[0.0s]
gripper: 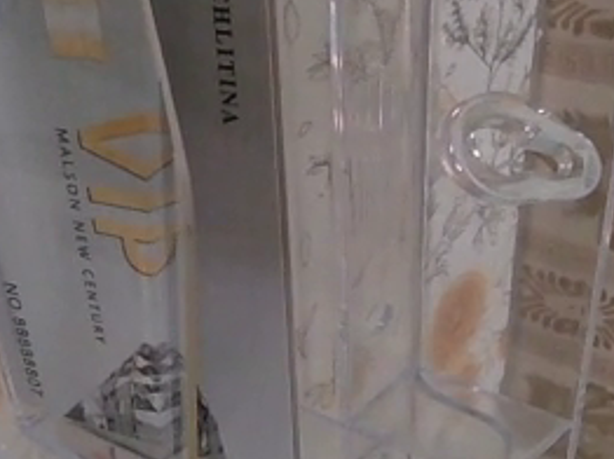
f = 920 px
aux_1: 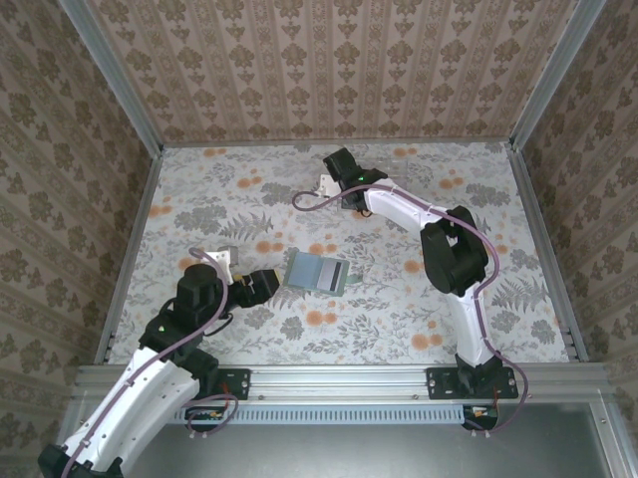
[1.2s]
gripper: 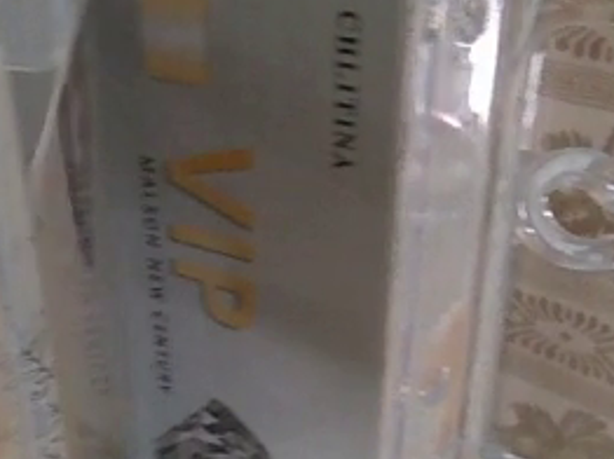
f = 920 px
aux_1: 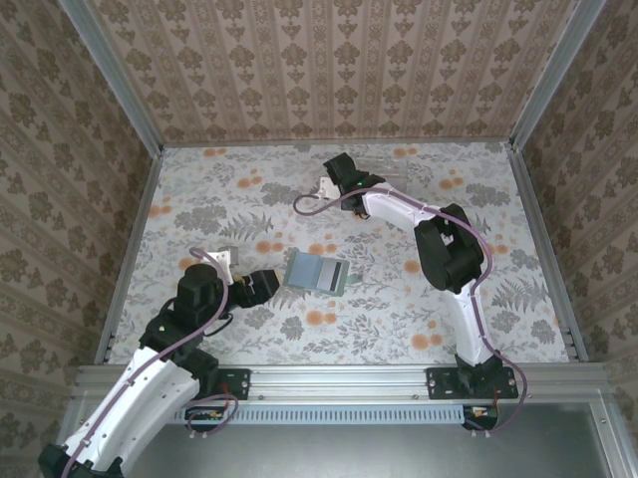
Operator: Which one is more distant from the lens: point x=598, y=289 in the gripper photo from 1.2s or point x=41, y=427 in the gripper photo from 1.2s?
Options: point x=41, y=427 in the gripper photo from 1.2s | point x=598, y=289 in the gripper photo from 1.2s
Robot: point x=598, y=289 in the gripper photo from 1.2s
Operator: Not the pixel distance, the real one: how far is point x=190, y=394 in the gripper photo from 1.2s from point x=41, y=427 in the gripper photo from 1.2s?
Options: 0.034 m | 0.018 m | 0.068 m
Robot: 0.068 m
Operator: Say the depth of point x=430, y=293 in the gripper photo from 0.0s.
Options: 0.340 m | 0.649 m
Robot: 0.340 m
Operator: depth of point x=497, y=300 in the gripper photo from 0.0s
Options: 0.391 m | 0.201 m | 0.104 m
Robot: 0.391 m
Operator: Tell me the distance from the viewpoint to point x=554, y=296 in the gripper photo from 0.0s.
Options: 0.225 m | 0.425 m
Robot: 0.425 m
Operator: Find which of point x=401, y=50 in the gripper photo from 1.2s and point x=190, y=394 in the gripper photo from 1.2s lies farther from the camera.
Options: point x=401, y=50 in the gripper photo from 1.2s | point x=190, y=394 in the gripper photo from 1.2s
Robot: point x=190, y=394 in the gripper photo from 1.2s
